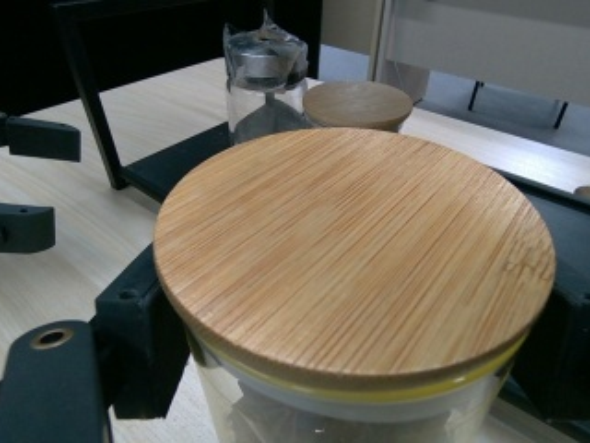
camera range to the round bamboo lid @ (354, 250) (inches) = 2
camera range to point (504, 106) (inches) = 85
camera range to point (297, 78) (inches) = 11
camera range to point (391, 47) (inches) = 66
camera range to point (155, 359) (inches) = 3
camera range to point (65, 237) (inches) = 11
